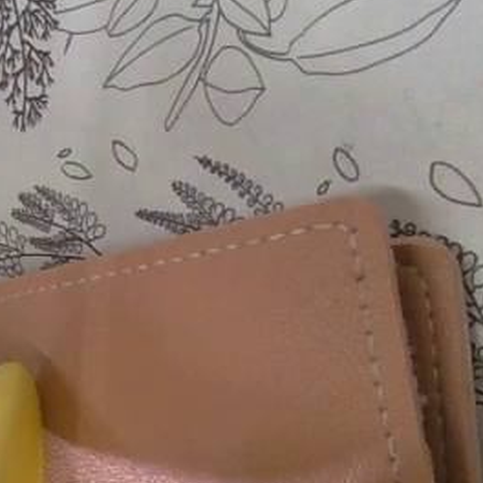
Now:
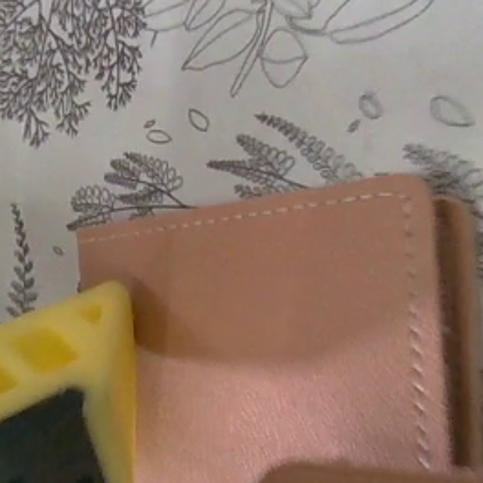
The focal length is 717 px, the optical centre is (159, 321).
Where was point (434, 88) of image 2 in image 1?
[434, 150]
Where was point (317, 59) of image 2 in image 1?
[278, 92]
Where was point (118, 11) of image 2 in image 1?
[23, 3]
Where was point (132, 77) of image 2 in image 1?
[42, 91]
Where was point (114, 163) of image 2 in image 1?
[23, 197]
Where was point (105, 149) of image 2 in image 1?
[11, 178]
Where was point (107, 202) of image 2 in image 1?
[15, 244]
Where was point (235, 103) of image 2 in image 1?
[170, 138]
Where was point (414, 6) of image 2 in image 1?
[411, 33]
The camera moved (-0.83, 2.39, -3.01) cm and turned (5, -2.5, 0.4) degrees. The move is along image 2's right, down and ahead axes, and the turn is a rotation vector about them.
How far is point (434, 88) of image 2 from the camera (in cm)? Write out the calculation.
Match in image 1: (434, 150)
Lens distortion: small
Without the rotation = (434, 150) rotated by (-5, 2.5, -0.4) degrees = (464, 211)
Parallax in y = 211 - 88 = 123 px
Pixels from centre = 211 - 321 = -110 px
Depth = (focal length · move down - pixels from centre · move ahead) / parallax = (717 · 2.39 - (-110) · (-3.01)) / 123 = (1713.63 - 331.1) / 123 = 1382.53 / 123 = 11.2 cm
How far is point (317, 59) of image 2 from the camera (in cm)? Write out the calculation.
Match in image 1: (278, 92)
Lens distortion: small
Without the rotation = (278, 92) rotated by (-5, 2.5, -0.4) degrees = (306, 157)
Parallax in y = 157 - 59 = 98 px
Pixels from centre = 157 - 321 = -164 px
Depth = (focal length · move down - pixels from centre · move ahead) / parallax = (717 · 2.39 - (-164) · (-3.01)) / 98 = (1713.63 - 493.64) / 98 = 1219.99 / 98 = 12.4 cm
